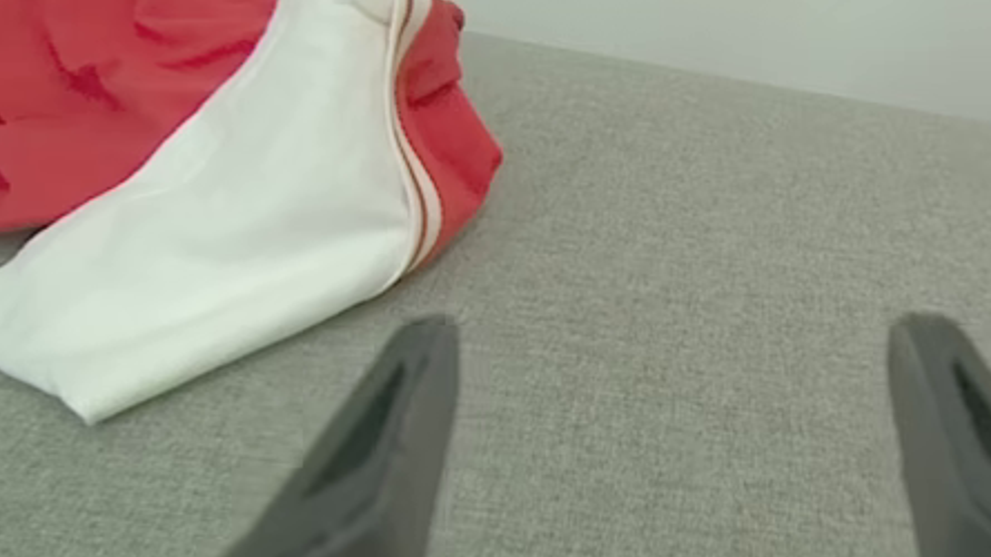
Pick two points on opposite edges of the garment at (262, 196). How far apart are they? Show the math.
Physical size ≈ 13.4 cm
Opposite edges: (57, 396), (456, 10)
Size in the image = sqrt((456 - 57)^2 + (396 - 10)^2) = 555 px
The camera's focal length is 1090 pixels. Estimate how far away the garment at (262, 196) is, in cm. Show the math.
Distance from the camera = focal length * physical size / size in the image = 1090 * 13.4 / 555 = 26.3 cm
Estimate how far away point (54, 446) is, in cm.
22.4
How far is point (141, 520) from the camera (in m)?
0.210
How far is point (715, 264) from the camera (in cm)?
30.4
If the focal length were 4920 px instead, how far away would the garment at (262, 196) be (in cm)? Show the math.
Distance from the camera = focal length * physical size / size in the image = 4920 * 13.4 / 555 = 118.8 cm
